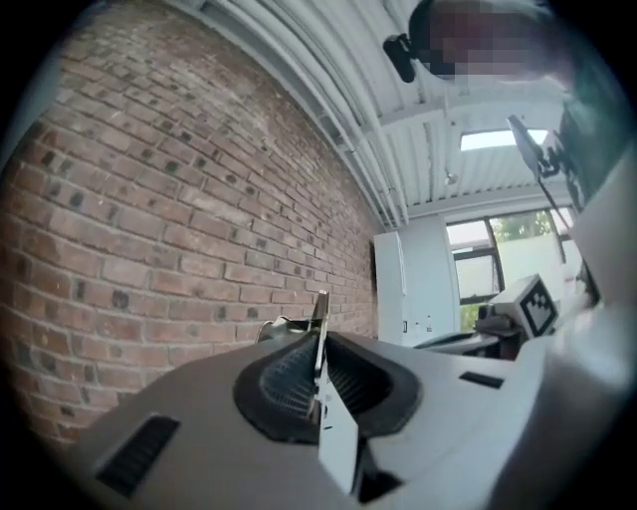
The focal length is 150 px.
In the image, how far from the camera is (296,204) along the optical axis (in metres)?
0.689

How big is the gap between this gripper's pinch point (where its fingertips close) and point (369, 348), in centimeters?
3.8

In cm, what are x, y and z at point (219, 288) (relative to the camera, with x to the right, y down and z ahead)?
(-28.0, 9.4, 36.7)

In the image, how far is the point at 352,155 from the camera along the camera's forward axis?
53.66 inches

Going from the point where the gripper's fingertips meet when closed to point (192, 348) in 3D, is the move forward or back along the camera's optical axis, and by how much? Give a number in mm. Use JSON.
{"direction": "forward", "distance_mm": 162}

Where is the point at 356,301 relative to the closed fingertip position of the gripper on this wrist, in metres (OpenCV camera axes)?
(0.282, 0.313, 1.014)

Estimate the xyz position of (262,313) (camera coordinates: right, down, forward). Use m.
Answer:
(-0.193, 0.198, 0.467)

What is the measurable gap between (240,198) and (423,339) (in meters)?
1.930

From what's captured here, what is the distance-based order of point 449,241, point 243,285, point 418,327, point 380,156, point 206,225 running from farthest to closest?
point 449,241, point 380,156, point 418,327, point 243,285, point 206,225

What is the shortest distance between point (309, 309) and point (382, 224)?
2.429 m

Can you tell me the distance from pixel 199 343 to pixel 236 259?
0.257 m

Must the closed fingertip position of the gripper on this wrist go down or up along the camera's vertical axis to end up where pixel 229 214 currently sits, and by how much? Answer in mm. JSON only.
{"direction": "up", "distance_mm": 178}

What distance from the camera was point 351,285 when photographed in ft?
3.556

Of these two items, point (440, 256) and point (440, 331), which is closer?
point (440, 331)

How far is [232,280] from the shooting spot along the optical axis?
15.87 inches

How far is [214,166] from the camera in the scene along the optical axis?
377 millimetres

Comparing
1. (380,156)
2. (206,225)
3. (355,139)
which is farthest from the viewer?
(380,156)

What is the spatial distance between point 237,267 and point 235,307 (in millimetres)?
120

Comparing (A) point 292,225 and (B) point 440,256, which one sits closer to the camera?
(A) point 292,225

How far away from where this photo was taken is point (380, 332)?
1.279m

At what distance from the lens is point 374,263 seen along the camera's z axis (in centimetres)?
170.7

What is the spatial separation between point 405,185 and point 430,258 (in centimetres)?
121.3

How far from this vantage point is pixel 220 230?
390 mm

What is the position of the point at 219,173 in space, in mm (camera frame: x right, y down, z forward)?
(-319, -258, 391)

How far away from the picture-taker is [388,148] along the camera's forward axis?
1.136 m

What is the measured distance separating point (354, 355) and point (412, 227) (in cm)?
285.8

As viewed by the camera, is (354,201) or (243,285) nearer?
(243,285)
